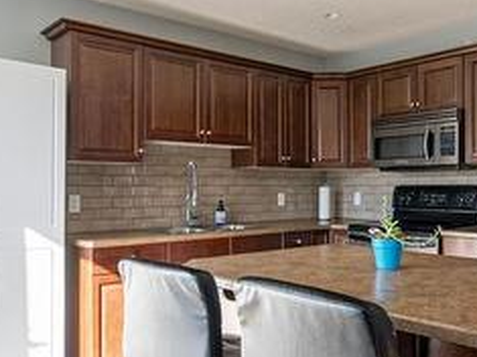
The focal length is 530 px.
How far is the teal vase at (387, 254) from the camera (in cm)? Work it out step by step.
Edge pixels: (387, 238), (387, 270)
True size ≈ 11.7 cm
Size in the image = 270 - 238 = 32 px
Distance = focal length · true size / size in the image = 530 · 11.7 / 32 = 193.8 cm
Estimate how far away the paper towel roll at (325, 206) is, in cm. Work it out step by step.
Edge pixels: (325, 184), (325, 223)
True size ≈ 36.0 cm
Size in the image = 223 - 184 = 39 px
Distance = focal length · true size / size in the image = 530 · 36.0 / 39 = 489.2 cm
